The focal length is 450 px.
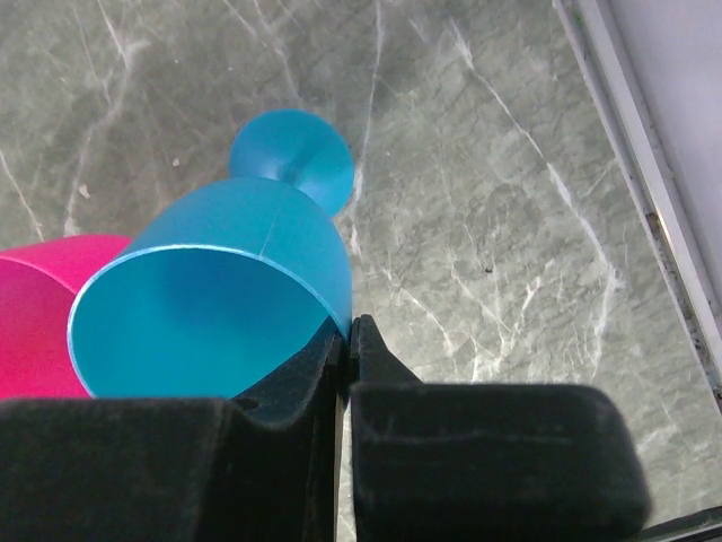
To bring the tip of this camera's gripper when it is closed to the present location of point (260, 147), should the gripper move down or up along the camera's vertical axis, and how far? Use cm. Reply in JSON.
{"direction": "up", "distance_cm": 8.7}

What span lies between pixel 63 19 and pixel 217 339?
262 millimetres

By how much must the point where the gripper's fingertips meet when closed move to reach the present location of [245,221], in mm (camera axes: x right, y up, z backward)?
(-33, 30, 22)

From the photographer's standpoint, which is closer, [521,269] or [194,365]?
[194,365]

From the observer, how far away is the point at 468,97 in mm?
283

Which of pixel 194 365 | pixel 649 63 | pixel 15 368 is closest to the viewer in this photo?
pixel 194 365

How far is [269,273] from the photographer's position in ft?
0.658

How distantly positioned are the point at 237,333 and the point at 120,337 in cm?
4.8

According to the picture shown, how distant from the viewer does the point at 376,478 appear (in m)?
0.031

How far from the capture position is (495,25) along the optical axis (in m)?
0.270

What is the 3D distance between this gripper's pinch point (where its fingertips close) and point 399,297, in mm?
177

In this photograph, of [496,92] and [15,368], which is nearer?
[15,368]

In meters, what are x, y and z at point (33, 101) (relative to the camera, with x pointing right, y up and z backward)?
(-0.236, 0.117, -0.308)

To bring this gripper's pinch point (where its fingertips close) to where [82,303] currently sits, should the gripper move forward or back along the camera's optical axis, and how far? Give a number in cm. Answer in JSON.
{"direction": "back", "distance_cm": 2.3}

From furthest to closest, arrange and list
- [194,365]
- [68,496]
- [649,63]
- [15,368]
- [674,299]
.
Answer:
[674,299], [649,63], [15,368], [194,365], [68,496]

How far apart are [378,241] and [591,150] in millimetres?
152

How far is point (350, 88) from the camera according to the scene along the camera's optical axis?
0.943 feet

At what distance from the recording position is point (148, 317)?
16.2cm

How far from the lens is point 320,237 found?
0.147 m

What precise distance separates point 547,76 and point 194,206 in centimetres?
23.9

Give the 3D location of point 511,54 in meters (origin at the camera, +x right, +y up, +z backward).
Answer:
(0.088, 0.132, -0.274)

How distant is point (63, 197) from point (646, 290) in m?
0.427

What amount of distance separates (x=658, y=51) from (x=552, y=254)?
138 millimetres

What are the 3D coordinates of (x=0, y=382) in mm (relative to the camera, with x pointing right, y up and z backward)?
(-161, -50, -191)

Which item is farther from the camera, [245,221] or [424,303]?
[424,303]

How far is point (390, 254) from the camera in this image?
1.038 ft

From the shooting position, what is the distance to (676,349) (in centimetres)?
31.8
